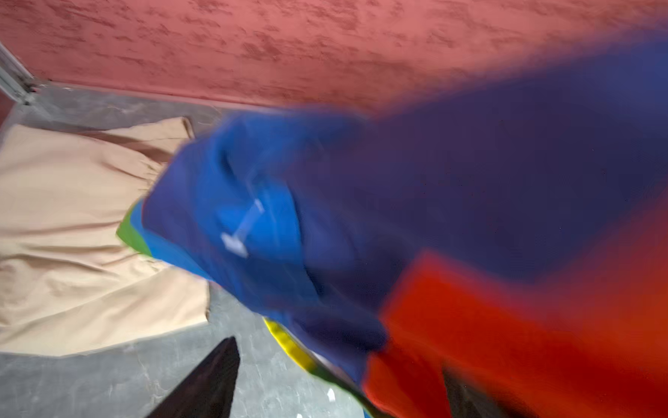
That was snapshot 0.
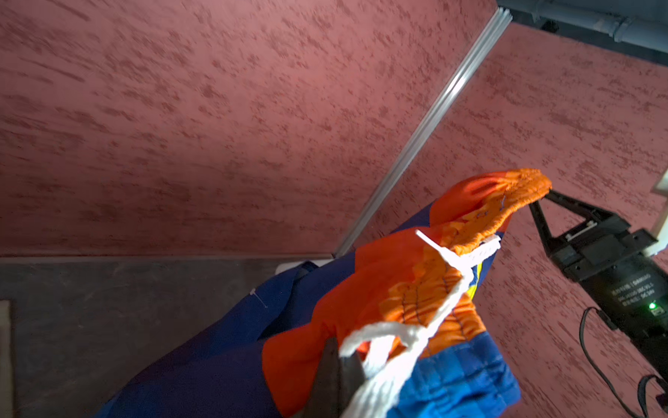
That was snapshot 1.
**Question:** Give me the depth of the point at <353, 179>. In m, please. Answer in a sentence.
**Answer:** It's roughly 0.860 meters from the lens.

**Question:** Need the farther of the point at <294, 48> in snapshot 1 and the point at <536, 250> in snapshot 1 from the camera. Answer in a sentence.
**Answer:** The more distant is the point at <536, 250> in snapshot 1.

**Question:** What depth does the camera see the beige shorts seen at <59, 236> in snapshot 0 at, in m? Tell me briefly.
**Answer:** Maybe 0.336 meters.

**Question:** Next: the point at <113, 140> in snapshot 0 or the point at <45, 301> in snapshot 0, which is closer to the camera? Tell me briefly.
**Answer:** Looks like the point at <45, 301> in snapshot 0.

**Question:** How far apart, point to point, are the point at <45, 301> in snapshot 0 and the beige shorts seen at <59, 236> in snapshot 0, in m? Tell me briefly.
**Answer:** 0.076 meters

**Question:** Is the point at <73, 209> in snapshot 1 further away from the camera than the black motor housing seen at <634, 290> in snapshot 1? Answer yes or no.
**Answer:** yes

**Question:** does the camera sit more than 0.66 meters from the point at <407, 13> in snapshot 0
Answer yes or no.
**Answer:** no

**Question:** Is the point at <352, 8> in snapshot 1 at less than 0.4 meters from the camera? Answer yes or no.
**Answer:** no

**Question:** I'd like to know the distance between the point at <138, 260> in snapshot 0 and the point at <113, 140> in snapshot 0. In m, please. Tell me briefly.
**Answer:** Just about 0.225 meters.

